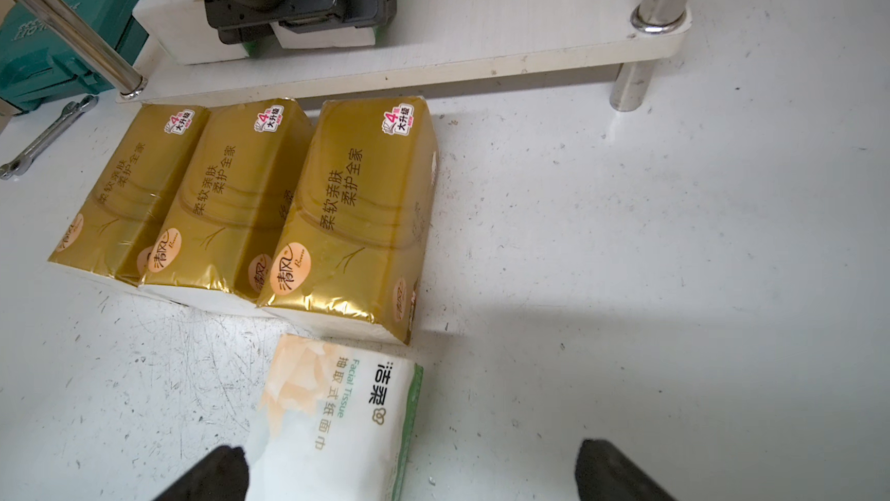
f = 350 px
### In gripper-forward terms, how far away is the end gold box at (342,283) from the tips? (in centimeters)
About 11.7cm

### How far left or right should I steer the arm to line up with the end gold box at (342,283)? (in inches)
1.5in left

